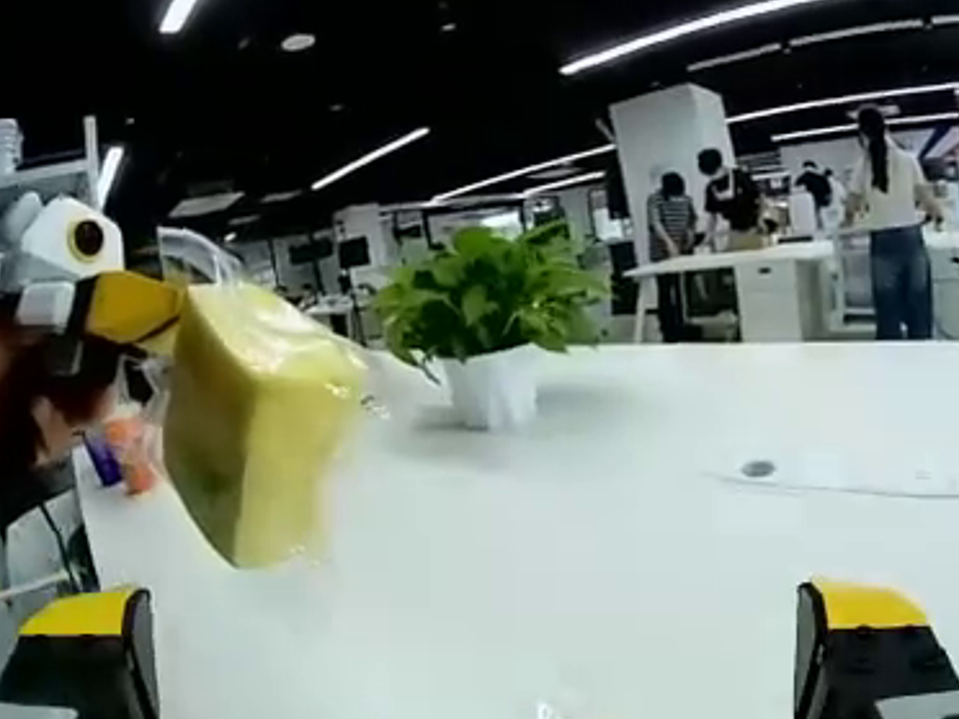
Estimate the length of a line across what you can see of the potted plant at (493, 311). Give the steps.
True size: about 28.6 cm
Edges: (442, 366), (565, 238)
Size in pixels = sqrt((565 - 442)^2 + (366 - 238)^2) = 178 px
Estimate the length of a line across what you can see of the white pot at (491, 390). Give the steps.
True size: about 13.8 cm
Edges: (451, 400), (534, 384)
Size in pixels = sqrt((534 - 451)^2 + (400 - 384)^2) = 85 px
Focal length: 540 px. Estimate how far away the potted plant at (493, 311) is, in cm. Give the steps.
Depth = focal length * true size / size in pixels = 540 * 28.6 / 178 = 86.8 cm
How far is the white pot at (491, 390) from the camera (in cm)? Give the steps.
Depth = focal length * true size / size in pixels = 540 * 13.8 / 85 = 87.7 cm
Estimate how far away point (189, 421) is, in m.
0.176
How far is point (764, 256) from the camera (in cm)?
283.8
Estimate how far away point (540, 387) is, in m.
1.063
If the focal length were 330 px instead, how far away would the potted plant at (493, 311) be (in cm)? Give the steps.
Depth = focal length * true size / size in pixels = 330 * 28.6 / 178 = 53.0 cm
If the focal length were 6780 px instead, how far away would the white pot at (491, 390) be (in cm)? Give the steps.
Depth = focal length * true size / size in pixels = 6780 * 13.8 / 85 = 1100.8 cm
